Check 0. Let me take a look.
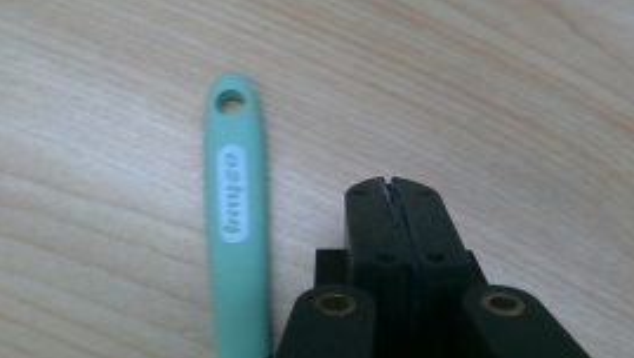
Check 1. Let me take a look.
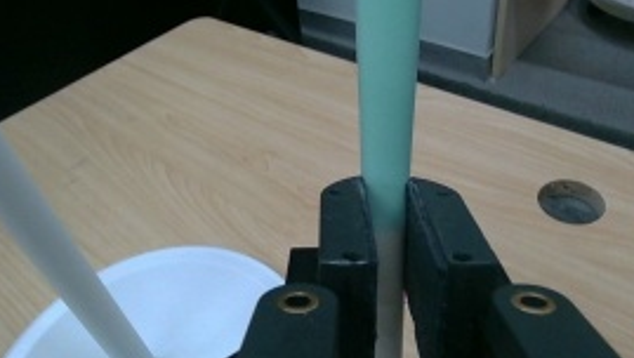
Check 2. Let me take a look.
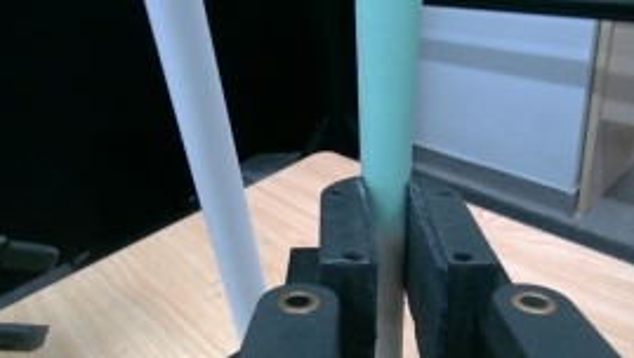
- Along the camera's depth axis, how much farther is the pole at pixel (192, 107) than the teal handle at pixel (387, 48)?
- Around 10 centimetres
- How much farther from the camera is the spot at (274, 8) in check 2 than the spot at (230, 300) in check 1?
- 132 centimetres
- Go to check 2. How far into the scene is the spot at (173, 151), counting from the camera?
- Around 162 centimetres
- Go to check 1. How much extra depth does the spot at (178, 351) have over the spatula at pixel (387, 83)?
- Around 24 centimetres
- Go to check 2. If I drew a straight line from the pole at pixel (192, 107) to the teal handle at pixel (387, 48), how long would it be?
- Around 12 centimetres
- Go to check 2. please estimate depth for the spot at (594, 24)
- Around 130 centimetres
